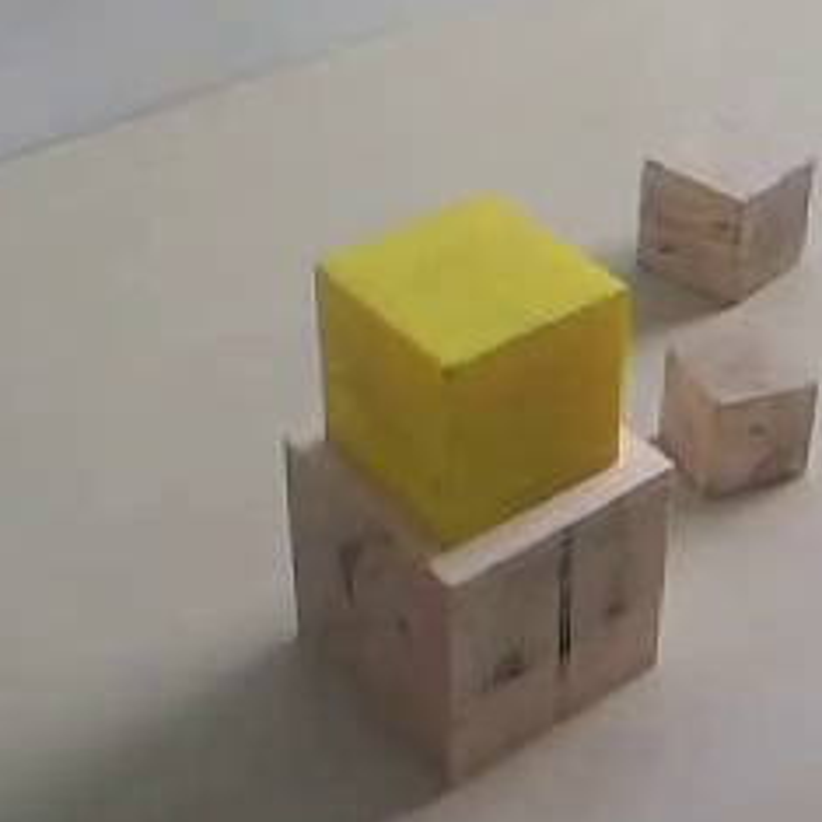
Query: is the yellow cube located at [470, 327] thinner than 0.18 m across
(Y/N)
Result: Y
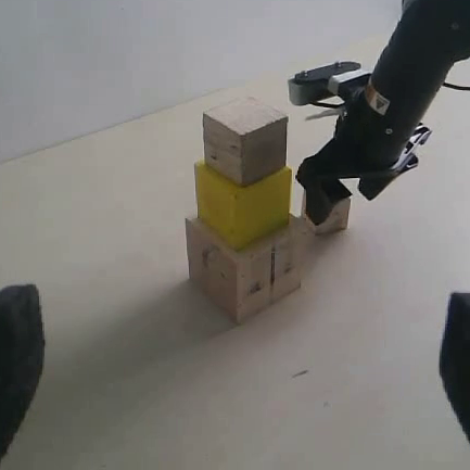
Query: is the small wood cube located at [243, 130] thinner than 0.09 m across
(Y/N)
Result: Y
